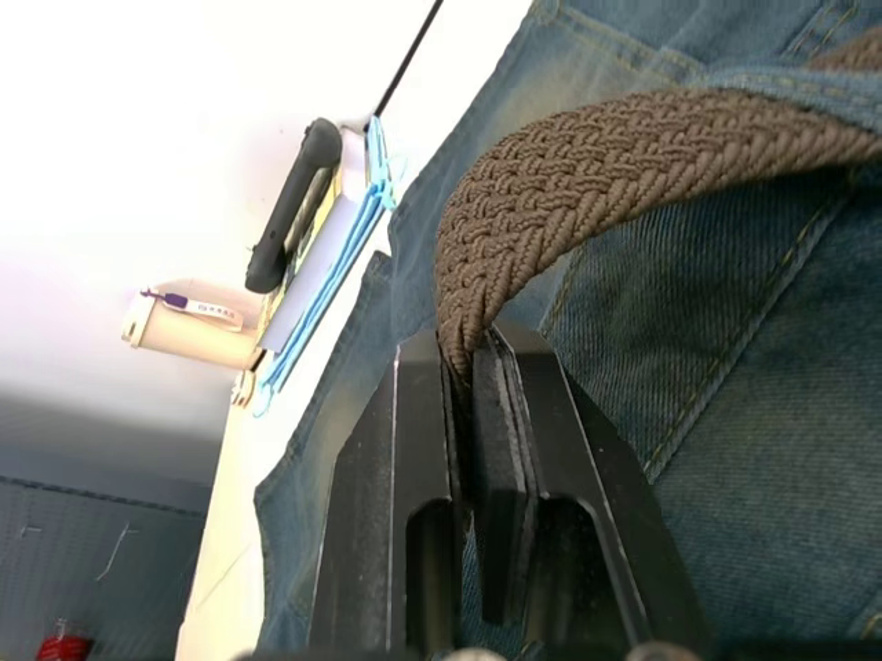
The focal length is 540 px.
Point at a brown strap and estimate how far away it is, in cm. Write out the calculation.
Location: (589, 168)
Edge pixels: (436, 287), (777, 101)
Apparent span = √((777 - 436)² + (287 - 101)²) = 388 px
Real span ≈ 5.6 cm
Depth = focal length × real span / apparent span = 540 × 5.6 / 388 = 7.8 cm
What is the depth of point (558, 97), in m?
0.277
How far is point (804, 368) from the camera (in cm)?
10.8
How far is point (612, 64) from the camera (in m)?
0.242
